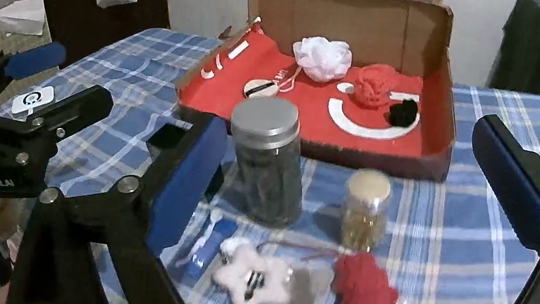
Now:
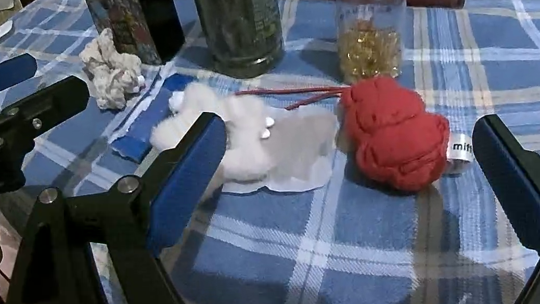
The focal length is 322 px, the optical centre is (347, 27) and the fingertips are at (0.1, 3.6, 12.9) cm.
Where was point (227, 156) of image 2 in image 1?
[262, 291]
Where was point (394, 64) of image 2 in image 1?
[377, 239]
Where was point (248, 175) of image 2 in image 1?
[274, 302]
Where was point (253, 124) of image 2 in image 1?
[280, 273]
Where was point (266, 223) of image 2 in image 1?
out of view
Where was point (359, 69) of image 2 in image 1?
[352, 241]
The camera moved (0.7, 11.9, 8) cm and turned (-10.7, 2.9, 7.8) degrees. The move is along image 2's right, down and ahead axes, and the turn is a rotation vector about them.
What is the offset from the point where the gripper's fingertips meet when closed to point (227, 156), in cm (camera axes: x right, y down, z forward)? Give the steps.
Match in image 1: (262, 291)
Lens distortion: too large to triangulate
Depth by eye ≈ 13.7 cm
Right of the camera ≈ -5.7 cm
Down from the camera ≈ 6.1 cm
From the fingertips = (right, down, depth) − fingertips = (-5.7, 6.1, 13.7) − (0.1, 3.6, 12.9) = (-5.8, 2.5, 0.8) cm
Between the fingers? no
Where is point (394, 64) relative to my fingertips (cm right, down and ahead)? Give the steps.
Match in image 1: (377, 239)
Lens distortion: too large to triangulate
Depth by eye ≈ 20.1 cm
Right of the camera = (x − centre x) × depth / focal length = (394 − 347) × 20.1 / 322 = 2.9 cm
Down from the camera = (y − centre y) × depth / focal length = (64 − 27) × 20.1 / 322 = 2.3 cm
From the fingertips = (right, down, depth) − fingertips = (2.9, 2.3, 20.1) − (0.1, 3.6, 12.9) = (2.8, -1.3, 7.2) cm
Between the fingers? no
